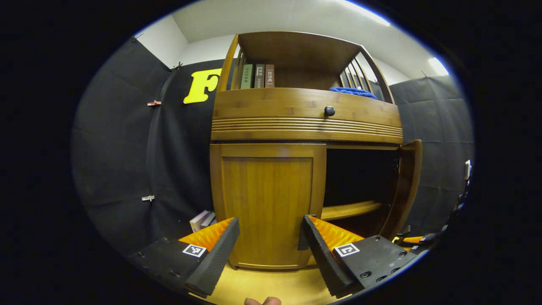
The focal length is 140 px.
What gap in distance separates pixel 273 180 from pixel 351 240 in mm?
242

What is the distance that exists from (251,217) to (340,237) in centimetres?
27.4

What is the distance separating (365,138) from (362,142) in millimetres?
16

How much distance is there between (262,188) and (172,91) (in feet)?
3.194

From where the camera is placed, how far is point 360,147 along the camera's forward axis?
29.7 cm

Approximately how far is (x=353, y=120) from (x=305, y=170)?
193mm

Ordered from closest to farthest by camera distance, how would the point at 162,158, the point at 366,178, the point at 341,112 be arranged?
the point at 341,112 → the point at 366,178 → the point at 162,158

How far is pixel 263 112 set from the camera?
0.302 meters

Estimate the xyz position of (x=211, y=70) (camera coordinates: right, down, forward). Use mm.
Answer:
(-422, -685, 720)

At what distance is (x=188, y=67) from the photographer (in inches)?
27.37

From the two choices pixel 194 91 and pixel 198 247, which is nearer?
pixel 198 247

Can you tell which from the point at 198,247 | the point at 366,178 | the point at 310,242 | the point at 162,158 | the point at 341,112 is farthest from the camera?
the point at 162,158

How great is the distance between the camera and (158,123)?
65.0 cm

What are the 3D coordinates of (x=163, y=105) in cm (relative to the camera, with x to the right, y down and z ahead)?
(-73.7, -38.3, 65.7)

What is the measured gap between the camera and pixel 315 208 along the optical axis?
0.309 metres

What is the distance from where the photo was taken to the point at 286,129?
0.300 m

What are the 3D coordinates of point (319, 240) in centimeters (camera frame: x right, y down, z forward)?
(4.1, 8.2, 8.7)

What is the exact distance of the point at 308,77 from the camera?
0.667 meters

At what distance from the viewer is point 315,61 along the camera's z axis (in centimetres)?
55.7

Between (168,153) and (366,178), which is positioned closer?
(366,178)

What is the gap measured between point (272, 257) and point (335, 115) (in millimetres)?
509

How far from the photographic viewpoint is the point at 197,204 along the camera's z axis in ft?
2.383

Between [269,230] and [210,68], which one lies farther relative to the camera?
[210,68]
